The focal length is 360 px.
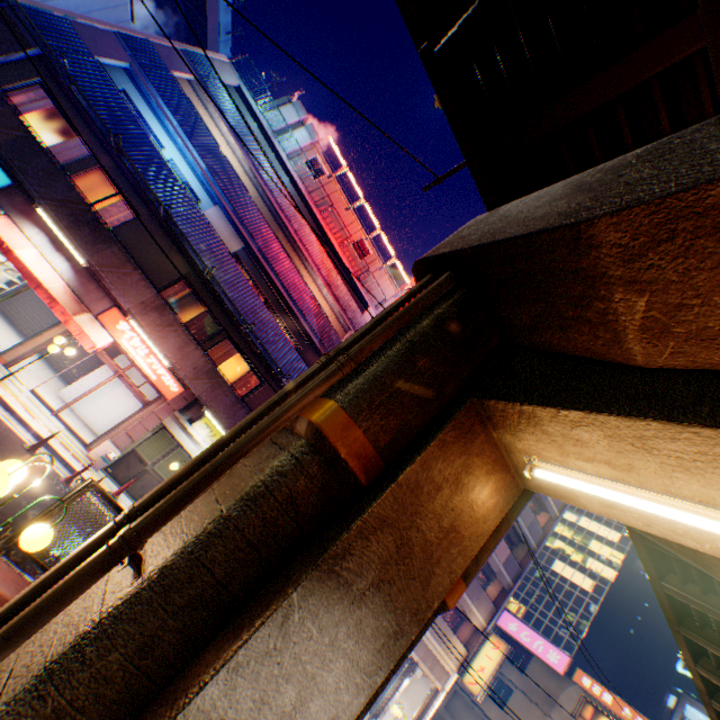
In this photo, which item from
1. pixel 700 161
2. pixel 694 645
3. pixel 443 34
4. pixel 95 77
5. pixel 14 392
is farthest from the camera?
pixel 95 77

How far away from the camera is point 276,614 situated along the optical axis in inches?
121

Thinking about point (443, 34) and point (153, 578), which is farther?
point (443, 34)

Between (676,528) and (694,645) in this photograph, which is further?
(694,645)

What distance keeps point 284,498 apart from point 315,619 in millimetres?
1079

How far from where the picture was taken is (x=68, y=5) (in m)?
14.7

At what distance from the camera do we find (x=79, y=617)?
314cm

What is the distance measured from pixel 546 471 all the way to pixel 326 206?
2412cm

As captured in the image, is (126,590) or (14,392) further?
(14,392)

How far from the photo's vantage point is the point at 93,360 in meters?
18.5

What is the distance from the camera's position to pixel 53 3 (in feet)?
47.1

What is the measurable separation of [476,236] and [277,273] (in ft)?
48.2

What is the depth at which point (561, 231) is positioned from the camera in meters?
3.06

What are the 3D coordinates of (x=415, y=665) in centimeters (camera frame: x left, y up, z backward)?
(-322, -1766, -2081)

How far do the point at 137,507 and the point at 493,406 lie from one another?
3.93 m

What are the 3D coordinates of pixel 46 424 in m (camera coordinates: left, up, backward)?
(10.58, -2.18, -12.16)

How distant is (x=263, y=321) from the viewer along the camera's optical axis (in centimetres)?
1614

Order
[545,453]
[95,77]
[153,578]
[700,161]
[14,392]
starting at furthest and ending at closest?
[95,77]
[14,392]
[545,453]
[153,578]
[700,161]

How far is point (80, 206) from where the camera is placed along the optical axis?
12.4m

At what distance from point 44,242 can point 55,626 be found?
1432cm

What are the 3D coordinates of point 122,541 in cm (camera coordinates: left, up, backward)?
(208, -159, -315)

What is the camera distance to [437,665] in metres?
21.6

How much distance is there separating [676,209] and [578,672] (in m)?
37.1
